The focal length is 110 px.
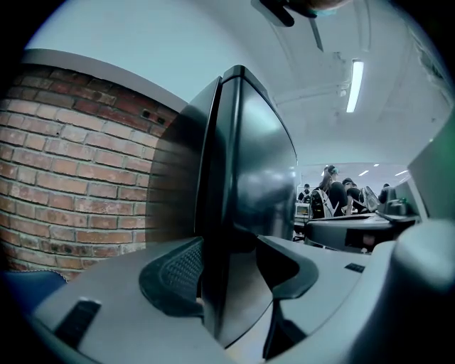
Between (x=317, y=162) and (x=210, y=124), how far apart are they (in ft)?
10.948

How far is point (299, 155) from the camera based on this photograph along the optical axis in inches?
106.19

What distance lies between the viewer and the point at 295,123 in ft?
7.829

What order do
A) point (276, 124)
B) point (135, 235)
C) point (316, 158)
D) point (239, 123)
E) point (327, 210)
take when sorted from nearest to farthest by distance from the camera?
point (239, 123) → point (276, 124) → point (135, 235) → point (327, 210) → point (316, 158)

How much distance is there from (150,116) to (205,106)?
475 mm

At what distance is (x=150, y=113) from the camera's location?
37.5cm

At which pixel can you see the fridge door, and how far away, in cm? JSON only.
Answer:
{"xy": [249, 185], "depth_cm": 9.7}

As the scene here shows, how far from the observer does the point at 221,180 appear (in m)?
0.085

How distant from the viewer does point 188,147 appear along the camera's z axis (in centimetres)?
11.7

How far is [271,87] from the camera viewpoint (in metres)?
1.422

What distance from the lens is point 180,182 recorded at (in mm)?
117

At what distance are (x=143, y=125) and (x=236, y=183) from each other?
53.4cm

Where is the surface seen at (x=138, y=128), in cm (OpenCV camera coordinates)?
(-38.5, -23.3, 35.0)

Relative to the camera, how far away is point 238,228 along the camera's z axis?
8.7 cm

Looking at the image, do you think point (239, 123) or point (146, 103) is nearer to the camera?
point (239, 123)

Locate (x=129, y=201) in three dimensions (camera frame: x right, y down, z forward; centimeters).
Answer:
(-39.6, 7.5, 33.5)

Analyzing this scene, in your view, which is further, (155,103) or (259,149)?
(155,103)

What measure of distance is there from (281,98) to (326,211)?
6.319 ft
